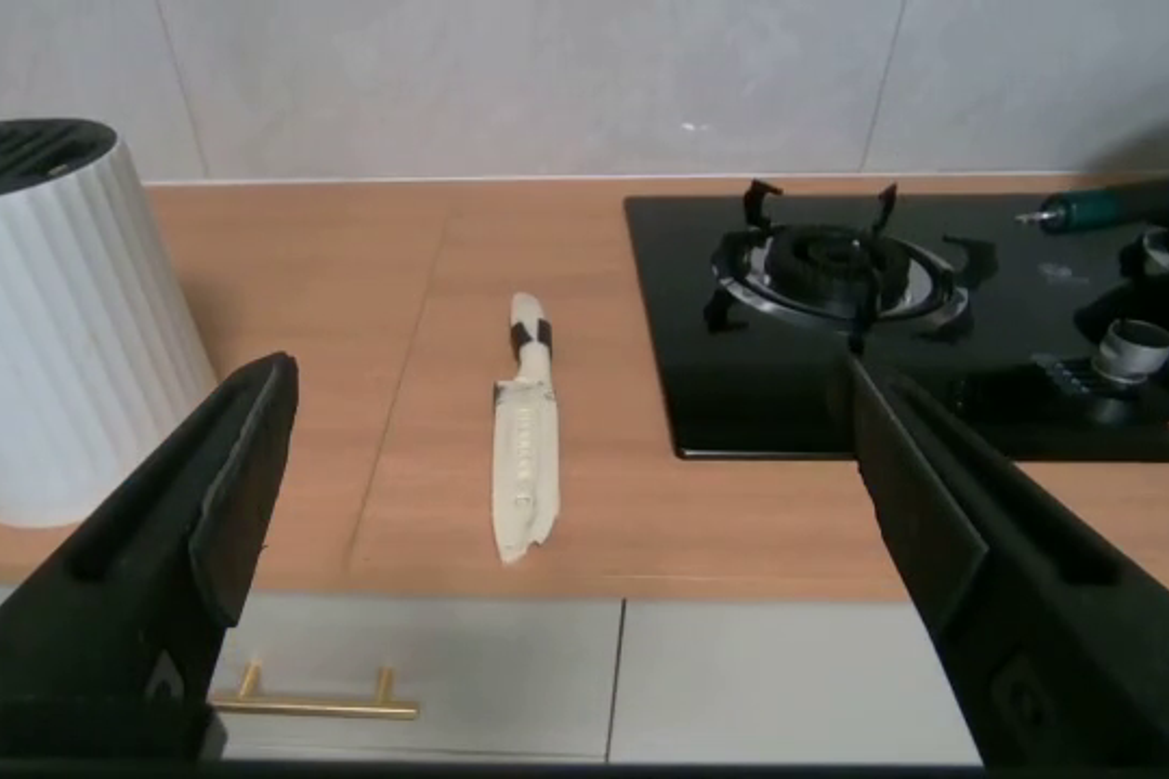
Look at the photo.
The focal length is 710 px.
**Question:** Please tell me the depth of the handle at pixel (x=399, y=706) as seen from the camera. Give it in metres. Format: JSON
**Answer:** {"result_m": 0.486}

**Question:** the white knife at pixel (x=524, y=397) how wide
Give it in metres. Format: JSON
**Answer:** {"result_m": 0.040}

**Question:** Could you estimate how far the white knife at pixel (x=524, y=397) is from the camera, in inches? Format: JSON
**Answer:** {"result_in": 19.2}

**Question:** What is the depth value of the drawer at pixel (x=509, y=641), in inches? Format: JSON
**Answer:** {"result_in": 18.6}

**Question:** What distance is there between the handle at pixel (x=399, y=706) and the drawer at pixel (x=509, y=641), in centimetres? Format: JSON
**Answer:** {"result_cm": 9.2}

